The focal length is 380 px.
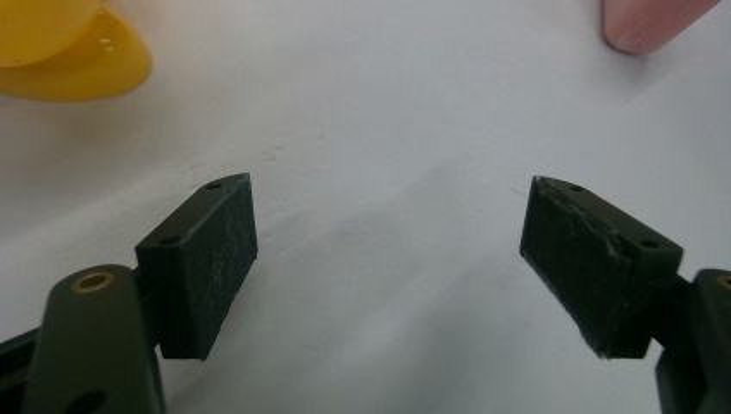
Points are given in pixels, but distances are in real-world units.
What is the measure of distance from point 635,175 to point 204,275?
17.2 centimetres

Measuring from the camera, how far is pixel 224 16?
14.6 cm

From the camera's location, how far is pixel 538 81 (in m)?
0.168

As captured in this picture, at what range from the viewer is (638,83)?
182 mm

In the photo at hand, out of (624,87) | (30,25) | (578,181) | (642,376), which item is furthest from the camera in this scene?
(624,87)

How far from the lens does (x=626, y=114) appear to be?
172 mm

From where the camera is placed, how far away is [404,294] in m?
0.119

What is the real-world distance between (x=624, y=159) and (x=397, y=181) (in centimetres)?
10.6

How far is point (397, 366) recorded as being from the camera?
4.37 inches

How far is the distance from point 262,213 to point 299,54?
2.65 inches

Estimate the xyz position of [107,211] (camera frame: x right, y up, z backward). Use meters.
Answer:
(-0.077, -0.001, -0.111)

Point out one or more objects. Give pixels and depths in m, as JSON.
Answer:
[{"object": "bowl", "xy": [69, 52], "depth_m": 0.114}]

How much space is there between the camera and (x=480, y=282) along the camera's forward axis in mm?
126

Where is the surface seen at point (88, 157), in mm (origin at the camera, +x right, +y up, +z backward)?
(-86, 15, -116)

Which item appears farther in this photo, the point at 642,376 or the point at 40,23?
the point at 642,376

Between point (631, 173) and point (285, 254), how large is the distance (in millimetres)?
148

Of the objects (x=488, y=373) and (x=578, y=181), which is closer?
(x=488, y=373)

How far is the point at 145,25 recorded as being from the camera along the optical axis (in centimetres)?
13.7
